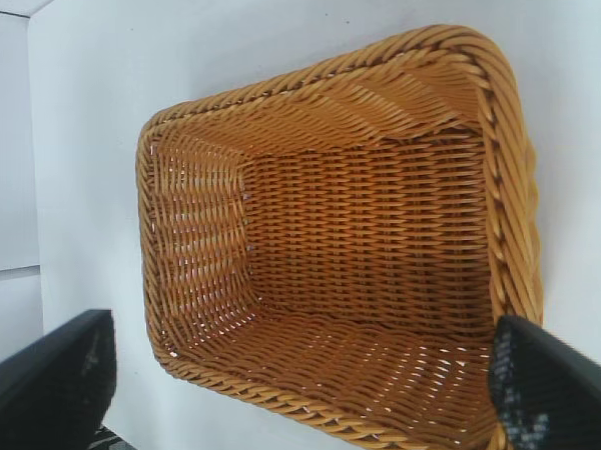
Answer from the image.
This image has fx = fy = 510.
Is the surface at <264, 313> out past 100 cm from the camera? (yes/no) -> no
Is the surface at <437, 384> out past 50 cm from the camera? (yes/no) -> no
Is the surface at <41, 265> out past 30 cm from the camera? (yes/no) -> yes
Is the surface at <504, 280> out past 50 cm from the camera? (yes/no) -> no
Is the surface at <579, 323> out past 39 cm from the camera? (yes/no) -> no
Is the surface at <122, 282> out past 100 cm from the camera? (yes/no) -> no
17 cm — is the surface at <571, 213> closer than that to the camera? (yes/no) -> no
